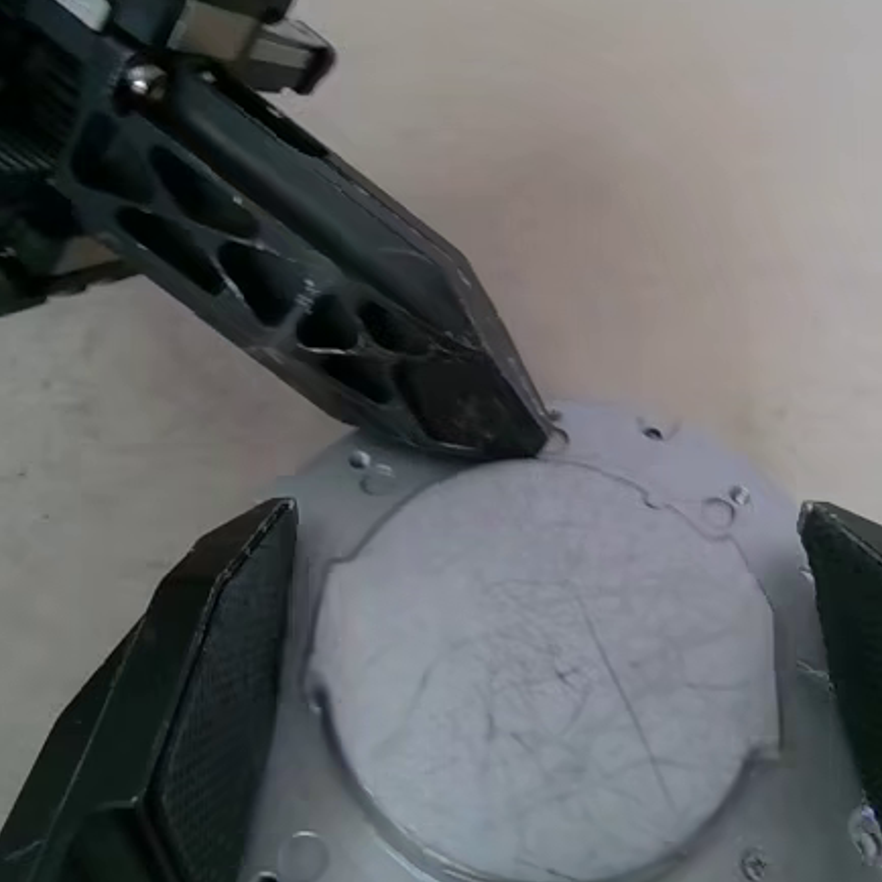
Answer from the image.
### Confirm or deny: the lid is wider than 4.3 inches. Yes or no?
no

